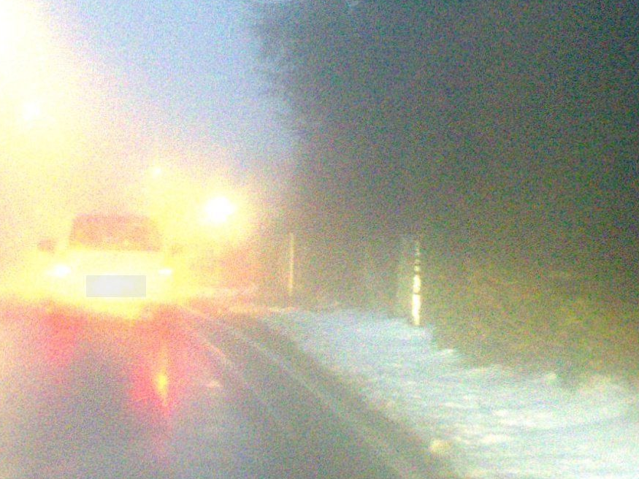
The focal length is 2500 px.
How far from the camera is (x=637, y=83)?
13.8 metres

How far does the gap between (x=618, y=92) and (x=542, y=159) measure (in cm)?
380

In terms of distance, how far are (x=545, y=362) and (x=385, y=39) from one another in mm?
11995

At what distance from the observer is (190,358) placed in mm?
30020

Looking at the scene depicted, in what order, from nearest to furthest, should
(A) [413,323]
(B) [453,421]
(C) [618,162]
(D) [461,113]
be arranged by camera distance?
(C) [618,162] < (B) [453,421] < (D) [461,113] < (A) [413,323]

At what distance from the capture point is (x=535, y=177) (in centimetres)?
1740

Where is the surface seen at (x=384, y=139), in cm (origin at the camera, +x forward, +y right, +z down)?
(3070, 80, -122)

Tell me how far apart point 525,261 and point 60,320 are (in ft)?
39.9

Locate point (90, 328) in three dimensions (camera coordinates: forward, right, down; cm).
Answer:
(2986, -274, 105)

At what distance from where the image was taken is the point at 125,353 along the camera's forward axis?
2992 centimetres

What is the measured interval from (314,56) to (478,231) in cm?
2293

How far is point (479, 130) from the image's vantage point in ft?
66.7

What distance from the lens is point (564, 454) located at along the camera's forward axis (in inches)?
583

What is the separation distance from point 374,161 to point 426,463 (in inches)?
716

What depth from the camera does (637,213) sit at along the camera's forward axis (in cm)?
1422

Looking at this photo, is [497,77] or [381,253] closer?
[497,77]

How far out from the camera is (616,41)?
46.7 ft

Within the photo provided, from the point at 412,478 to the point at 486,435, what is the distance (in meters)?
2.48

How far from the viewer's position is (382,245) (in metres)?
34.5

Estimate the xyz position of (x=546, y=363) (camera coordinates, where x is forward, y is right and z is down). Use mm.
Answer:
(20185, 1831, 996)

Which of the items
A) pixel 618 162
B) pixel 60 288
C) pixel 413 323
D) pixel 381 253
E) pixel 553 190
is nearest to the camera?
pixel 618 162

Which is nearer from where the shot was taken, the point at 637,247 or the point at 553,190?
the point at 637,247
